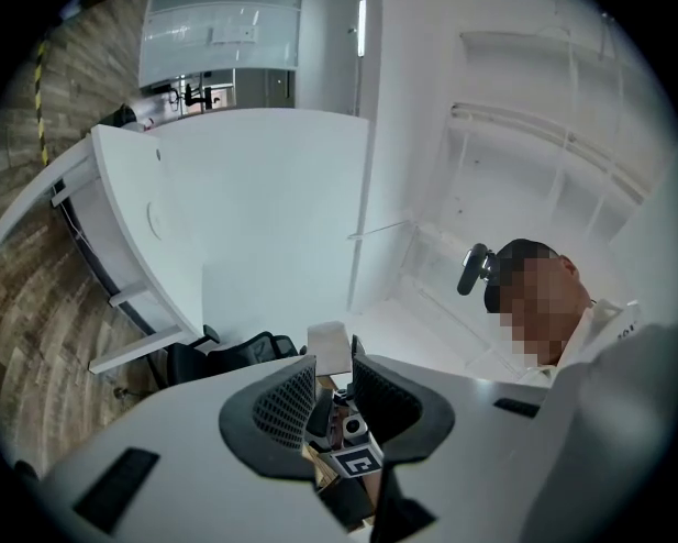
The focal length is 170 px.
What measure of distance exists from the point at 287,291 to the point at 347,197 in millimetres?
998

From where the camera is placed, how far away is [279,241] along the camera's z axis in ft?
3.879

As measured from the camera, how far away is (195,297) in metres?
0.630

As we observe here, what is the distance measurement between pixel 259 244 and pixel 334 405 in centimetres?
112.8

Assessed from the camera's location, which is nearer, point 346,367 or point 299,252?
point 346,367

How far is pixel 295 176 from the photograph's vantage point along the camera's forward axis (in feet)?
3.222

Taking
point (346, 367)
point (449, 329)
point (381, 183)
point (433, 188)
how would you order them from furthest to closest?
point (449, 329) → point (433, 188) → point (381, 183) → point (346, 367)

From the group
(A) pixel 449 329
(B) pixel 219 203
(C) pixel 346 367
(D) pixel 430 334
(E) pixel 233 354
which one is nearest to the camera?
(C) pixel 346 367

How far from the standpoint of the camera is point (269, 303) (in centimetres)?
144.6

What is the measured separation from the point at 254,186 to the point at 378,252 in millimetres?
1441

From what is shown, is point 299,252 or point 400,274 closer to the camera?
point 299,252

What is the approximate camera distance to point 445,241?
185.6 cm

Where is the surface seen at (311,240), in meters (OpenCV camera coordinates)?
(-0.227, -0.260, 1.343)

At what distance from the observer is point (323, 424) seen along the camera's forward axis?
17.0 centimetres

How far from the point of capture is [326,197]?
120.6cm

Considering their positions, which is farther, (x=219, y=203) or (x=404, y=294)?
(x=404, y=294)

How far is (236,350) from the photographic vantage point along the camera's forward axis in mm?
1113

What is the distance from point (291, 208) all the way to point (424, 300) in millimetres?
2191

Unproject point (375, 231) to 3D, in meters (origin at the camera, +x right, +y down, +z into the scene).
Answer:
(0.375, -0.415, 1.662)

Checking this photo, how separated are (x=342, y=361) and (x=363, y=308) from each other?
2325 millimetres

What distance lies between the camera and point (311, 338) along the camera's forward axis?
0.727 feet

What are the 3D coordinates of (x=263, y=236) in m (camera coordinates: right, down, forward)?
(-0.533, -0.244, 1.089)

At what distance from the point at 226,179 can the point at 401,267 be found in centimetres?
235.4
